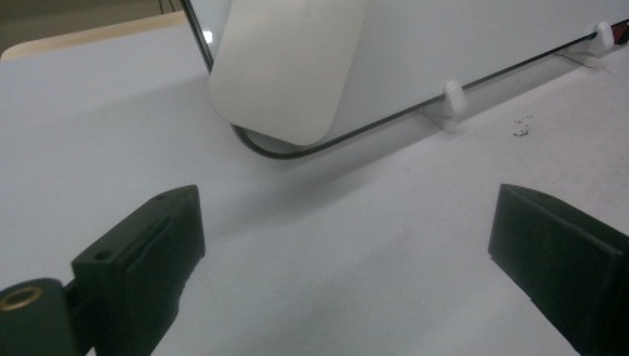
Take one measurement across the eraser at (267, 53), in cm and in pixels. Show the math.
Real size: about 6.0 cm
Edges: (221, 40), (346, 77)
Apparent size = sqrt((346 - 221)^2 + (77 - 40)^2) = 130 px
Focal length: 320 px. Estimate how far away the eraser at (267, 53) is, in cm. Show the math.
Distance from the camera = focal length * real size / apparent size = 320 * 6.0 / 130 = 14.8 cm
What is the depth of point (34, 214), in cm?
19.3
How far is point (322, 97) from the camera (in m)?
0.155
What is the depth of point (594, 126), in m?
0.233
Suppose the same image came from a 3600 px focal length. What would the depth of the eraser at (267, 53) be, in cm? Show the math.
Distance from the camera = focal length * real size / apparent size = 3600 * 6.0 / 130 = 166.2 cm
